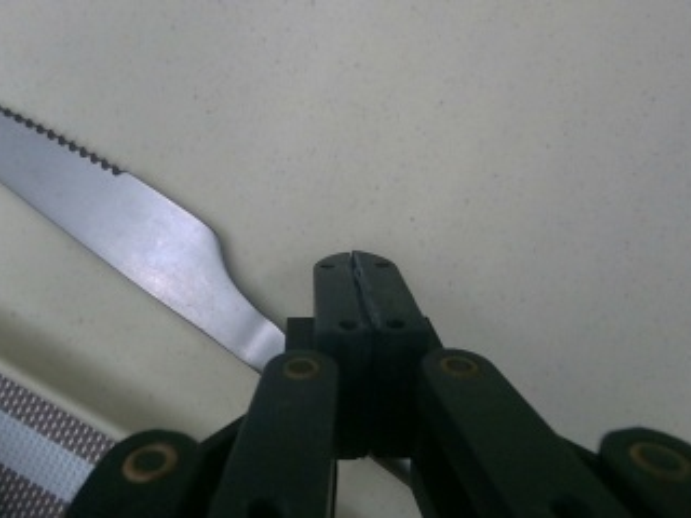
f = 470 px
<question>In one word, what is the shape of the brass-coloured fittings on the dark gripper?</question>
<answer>Circular</answer>
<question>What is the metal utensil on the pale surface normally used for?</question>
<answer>It is normally used for cutting food.</answer>
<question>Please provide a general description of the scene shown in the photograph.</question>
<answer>A silver-coloured metal knife with a partly serrated edge lies on a pale, lightly speckled surface. A dark gripper with its jaws closed extends from the bottom of the view and hides part of the knife. A striped, woven-looking material is visible in the lower left corner.</answer>
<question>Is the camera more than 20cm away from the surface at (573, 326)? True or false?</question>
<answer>False</answer>
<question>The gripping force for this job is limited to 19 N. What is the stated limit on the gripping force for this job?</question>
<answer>The gripping force is limited to 19 N.</answer>
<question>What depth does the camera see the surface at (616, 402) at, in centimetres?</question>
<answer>11.7cm</answer>
